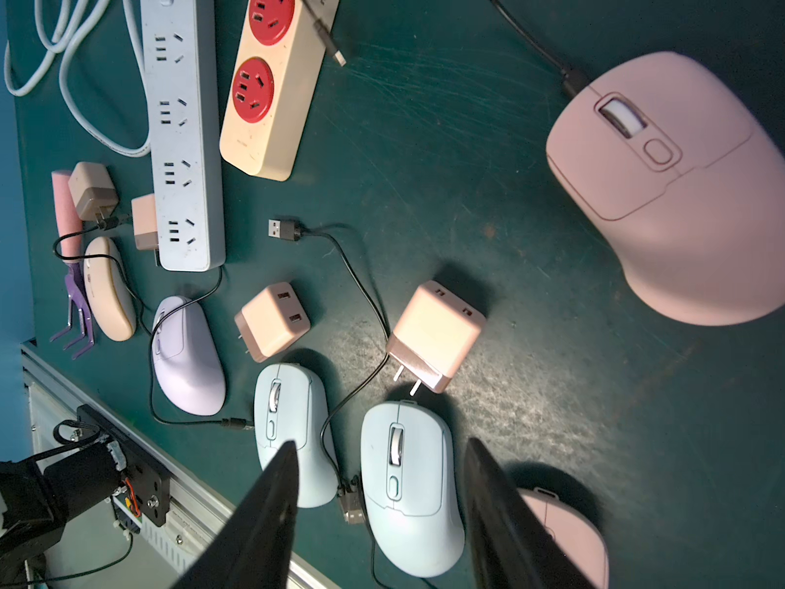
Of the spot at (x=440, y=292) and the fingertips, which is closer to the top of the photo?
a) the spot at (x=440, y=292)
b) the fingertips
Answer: a)
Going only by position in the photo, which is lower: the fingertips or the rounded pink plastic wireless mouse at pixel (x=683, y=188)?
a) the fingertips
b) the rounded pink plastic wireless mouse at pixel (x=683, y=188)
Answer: a)
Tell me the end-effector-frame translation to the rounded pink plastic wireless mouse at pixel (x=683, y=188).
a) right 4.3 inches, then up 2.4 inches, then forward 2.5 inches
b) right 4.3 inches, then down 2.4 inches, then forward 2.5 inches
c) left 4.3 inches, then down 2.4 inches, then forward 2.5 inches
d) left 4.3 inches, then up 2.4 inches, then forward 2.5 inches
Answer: a)
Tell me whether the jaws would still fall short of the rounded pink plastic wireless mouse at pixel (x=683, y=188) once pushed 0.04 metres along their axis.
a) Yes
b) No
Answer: a)
